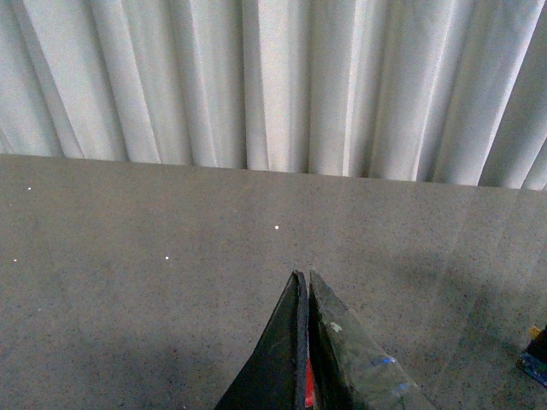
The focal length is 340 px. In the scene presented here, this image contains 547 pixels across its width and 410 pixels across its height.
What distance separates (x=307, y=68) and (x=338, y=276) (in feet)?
1.30

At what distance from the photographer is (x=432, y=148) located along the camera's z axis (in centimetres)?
69.3

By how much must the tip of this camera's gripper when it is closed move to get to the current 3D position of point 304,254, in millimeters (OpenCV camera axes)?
(37, 44, 394)

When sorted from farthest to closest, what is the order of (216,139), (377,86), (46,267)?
(216,139), (377,86), (46,267)

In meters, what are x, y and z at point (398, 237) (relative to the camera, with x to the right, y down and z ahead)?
(0.195, 0.043, 0.528)

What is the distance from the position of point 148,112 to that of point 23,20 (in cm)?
25.8

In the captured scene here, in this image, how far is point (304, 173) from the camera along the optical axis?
2.431ft

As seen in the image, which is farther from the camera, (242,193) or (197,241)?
(242,193)

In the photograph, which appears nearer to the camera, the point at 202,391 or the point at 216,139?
the point at 202,391

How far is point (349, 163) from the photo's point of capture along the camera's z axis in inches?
28.71

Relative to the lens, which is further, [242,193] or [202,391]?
[242,193]

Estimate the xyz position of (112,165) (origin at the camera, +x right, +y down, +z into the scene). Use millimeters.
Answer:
(-378, -105, 799)

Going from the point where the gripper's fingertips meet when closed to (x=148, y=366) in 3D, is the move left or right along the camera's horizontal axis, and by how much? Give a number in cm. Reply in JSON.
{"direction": "left", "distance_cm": 13.6}

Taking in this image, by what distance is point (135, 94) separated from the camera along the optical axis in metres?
0.69

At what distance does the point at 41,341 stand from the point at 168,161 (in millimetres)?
491

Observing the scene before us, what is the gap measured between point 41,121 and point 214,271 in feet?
2.07

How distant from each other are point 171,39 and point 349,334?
2.263 feet

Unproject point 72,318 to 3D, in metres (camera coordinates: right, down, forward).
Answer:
(-0.238, 0.128, 0.400)

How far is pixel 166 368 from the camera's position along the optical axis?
34.3 centimetres

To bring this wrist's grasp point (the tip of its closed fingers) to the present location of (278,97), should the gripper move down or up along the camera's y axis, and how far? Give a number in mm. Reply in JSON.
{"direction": "up", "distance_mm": 235}

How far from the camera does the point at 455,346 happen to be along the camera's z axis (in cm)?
36.0

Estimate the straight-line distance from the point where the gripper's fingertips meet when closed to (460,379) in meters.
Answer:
0.32

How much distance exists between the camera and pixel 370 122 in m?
0.68

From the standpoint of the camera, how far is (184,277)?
1.503 ft

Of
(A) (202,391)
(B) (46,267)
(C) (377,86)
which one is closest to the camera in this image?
(A) (202,391)

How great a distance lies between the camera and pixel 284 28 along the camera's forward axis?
582mm

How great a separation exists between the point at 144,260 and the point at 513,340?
0.47 m
